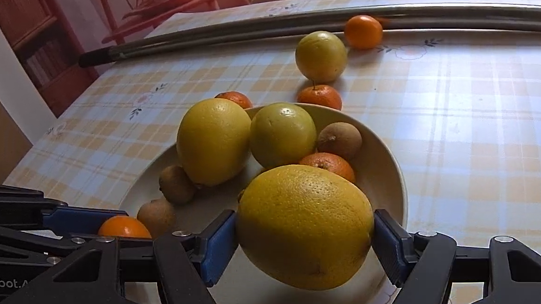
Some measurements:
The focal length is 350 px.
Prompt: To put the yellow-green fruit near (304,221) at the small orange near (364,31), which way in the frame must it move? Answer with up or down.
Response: up

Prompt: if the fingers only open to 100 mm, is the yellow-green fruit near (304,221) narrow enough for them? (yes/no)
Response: Yes

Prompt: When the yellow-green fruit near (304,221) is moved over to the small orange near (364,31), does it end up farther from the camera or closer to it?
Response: farther

